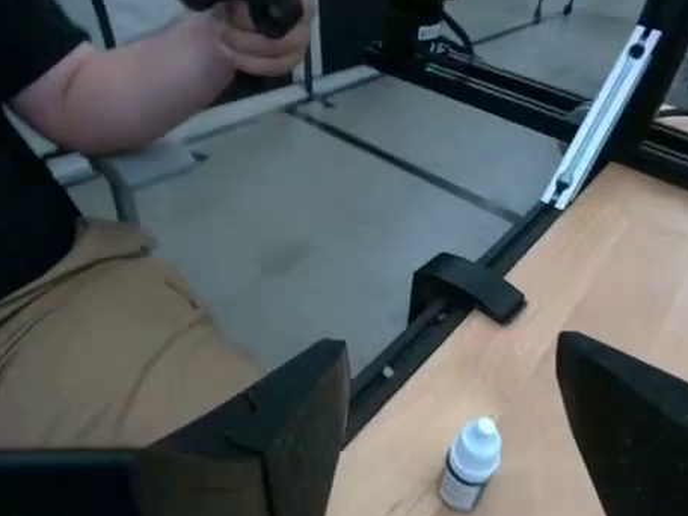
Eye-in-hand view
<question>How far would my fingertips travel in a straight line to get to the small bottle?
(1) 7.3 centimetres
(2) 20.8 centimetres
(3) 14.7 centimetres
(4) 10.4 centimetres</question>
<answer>(1)</answer>
